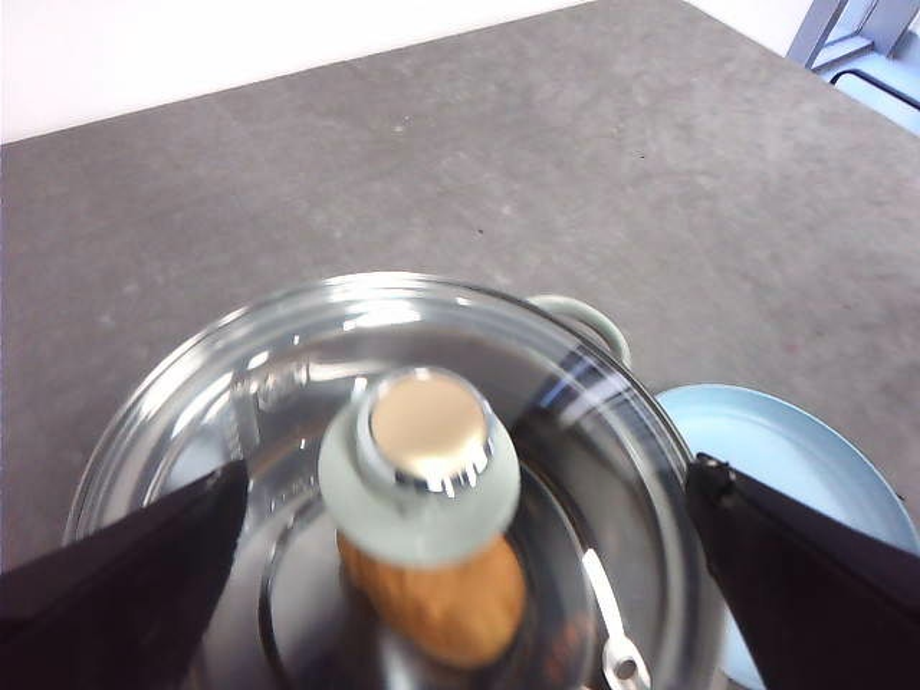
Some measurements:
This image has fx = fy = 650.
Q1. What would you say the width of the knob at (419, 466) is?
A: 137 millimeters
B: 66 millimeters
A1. B

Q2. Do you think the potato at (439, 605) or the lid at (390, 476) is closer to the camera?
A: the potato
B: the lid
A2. B

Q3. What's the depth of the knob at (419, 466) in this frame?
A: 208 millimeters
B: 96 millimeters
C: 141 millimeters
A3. A

